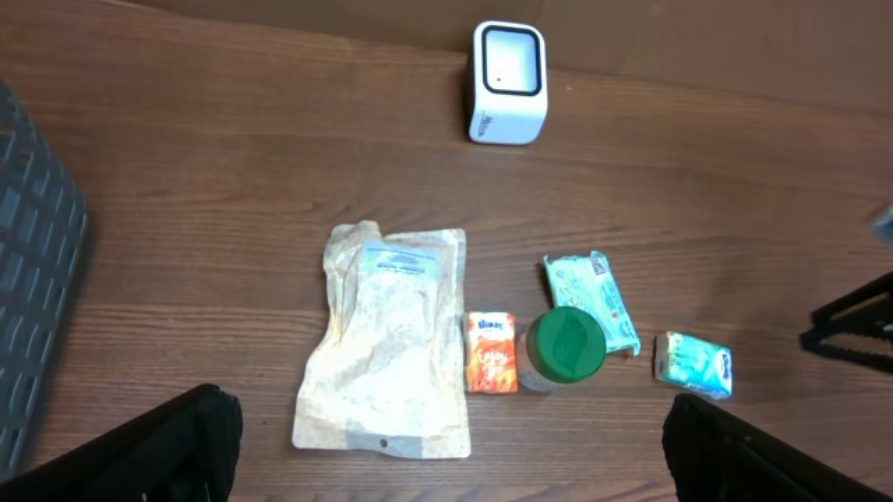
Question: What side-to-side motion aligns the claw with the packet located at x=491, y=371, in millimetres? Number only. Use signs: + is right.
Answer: +41

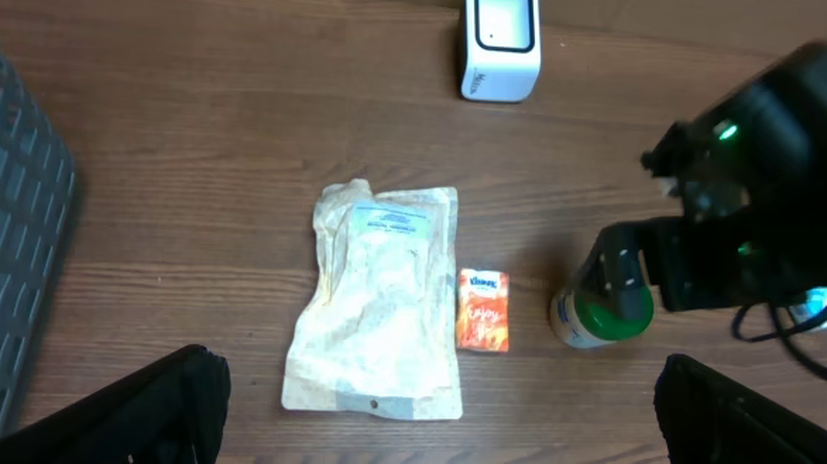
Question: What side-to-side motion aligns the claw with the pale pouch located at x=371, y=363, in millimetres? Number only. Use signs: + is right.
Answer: -58

